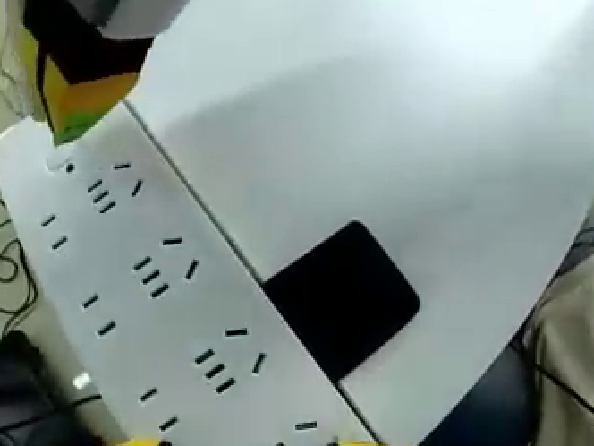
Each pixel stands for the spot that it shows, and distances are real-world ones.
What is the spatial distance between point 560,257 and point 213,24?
26.1 cm

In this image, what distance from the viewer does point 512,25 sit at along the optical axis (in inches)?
12.57

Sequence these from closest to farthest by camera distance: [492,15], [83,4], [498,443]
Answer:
1. [83,4]
2. [498,443]
3. [492,15]

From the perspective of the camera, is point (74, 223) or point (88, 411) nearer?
point (74, 223)

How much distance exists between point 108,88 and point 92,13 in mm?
35

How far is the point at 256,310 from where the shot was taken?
0.13 m

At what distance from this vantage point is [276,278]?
0.15 metres

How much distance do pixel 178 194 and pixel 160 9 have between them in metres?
0.08

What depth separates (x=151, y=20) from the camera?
79 millimetres

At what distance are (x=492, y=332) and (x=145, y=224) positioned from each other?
168 mm

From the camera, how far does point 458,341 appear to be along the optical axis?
159 millimetres

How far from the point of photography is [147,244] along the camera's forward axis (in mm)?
135

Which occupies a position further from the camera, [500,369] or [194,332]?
[500,369]

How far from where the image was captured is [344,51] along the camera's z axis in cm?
22.4

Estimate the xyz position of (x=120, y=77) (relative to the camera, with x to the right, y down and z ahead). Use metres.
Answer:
(-0.053, -0.047, 0.103)

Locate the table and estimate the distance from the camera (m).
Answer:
(432, 74), 0.234 m

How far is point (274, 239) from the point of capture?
0.526 feet

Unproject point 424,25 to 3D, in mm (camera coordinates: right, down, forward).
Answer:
(107, -160, 263)
